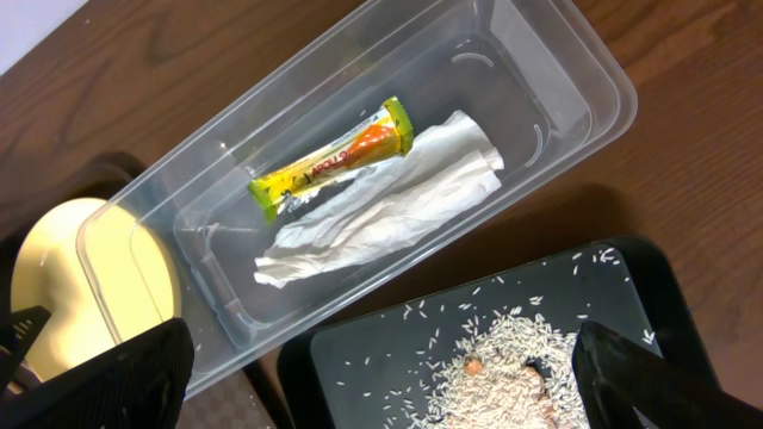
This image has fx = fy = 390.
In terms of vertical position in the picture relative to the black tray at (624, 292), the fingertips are further down.
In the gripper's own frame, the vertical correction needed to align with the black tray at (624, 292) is 3.6 inches down.
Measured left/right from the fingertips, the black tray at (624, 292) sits 6.7 inches right.
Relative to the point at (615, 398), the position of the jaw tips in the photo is higher.
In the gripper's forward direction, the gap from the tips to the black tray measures 5.9 inches.
